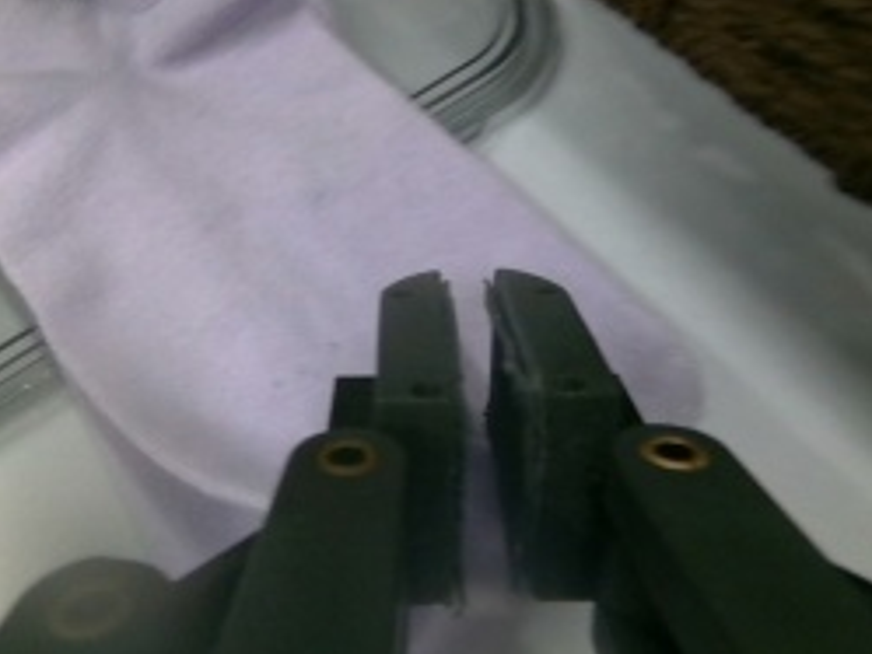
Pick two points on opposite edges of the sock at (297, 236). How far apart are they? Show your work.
Physical span ≈ 7.9 cm
Edges: (101, 435), (422, 112)
Span in pixels = √((422 - 101)² + (435 - 112)²) = 455 px
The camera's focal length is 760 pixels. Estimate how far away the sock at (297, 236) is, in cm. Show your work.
Depth = focal length × physical span / span in pixels = 760 × 7.9 / 455 = 13.2 cm
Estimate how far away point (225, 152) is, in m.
0.130
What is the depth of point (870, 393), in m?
0.126
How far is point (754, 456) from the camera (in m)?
0.122
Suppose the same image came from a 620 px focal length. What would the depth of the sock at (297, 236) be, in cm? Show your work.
Depth = focal length × physical span / span in pixels = 620 × 7.9 / 455 = 10.8 cm
